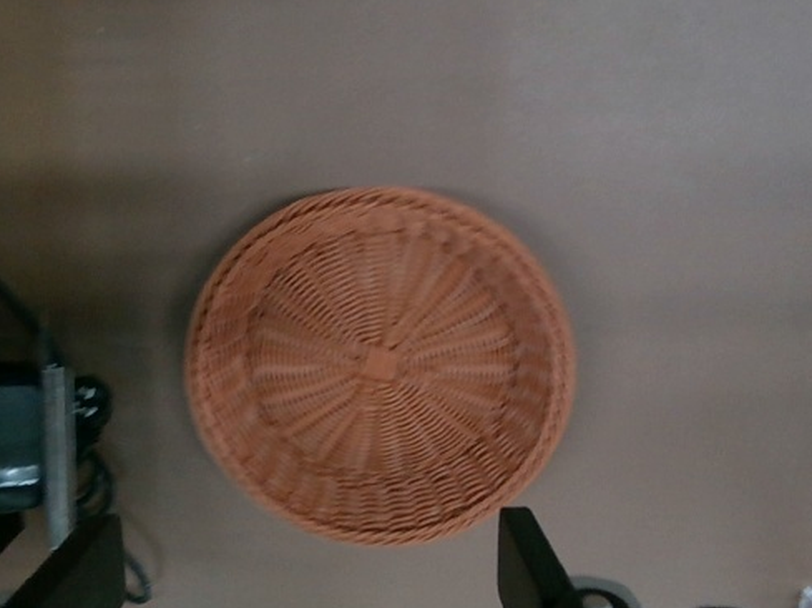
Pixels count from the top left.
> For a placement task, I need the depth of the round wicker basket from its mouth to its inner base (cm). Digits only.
4.5
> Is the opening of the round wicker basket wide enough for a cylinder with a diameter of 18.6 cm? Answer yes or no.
Yes.
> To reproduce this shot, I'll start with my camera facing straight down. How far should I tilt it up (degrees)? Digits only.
17
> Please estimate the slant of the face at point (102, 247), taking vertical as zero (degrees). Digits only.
90
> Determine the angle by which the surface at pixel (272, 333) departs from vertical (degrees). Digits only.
89
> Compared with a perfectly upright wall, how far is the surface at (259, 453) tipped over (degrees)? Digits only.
34
